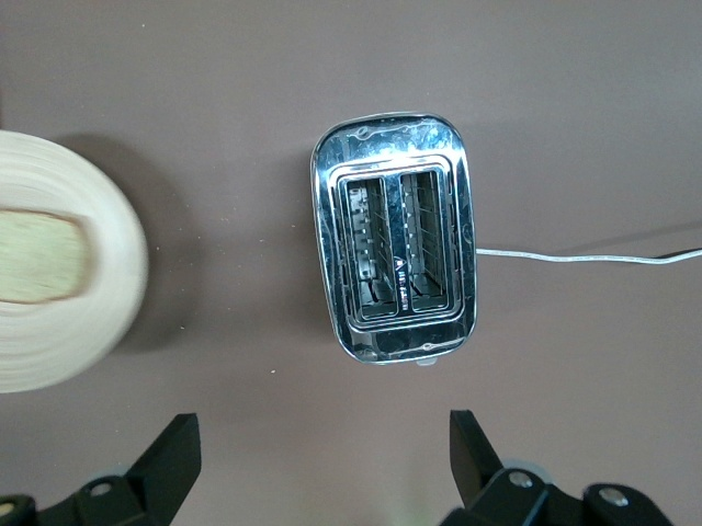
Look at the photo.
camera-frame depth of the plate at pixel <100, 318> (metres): 0.584
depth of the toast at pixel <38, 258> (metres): 0.553
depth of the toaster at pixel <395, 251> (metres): 0.425
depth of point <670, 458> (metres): 0.695
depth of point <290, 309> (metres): 0.611
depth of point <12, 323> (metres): 0.563
